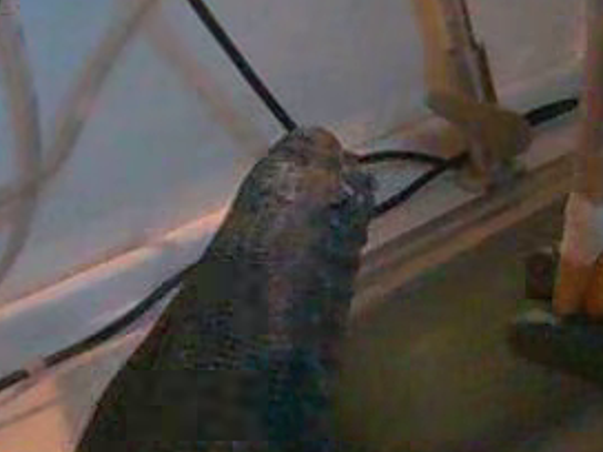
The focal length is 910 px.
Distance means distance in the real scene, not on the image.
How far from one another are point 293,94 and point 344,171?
1.509 ft

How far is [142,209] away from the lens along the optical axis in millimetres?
530

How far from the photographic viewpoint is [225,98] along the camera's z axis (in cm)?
53.2

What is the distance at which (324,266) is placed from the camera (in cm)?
8.0

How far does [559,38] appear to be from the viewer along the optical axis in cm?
61.4

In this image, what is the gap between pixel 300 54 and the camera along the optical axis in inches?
21.40

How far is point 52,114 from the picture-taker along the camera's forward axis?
0.495m

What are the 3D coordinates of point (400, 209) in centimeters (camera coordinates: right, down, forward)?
(6.2, -0.9, 55.7)

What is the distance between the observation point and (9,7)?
1.533ft

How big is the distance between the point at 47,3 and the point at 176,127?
9.8 centimetres

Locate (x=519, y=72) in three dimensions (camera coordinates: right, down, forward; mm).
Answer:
(152, -106, 605)

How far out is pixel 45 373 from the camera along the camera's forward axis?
1.620ft

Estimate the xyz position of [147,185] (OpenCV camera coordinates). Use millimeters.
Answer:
(-86, -23, 527)

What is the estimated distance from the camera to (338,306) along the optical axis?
0.269ft

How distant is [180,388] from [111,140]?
0.459 meters

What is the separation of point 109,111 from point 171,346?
0.452 meters

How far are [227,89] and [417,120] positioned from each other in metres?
0.130
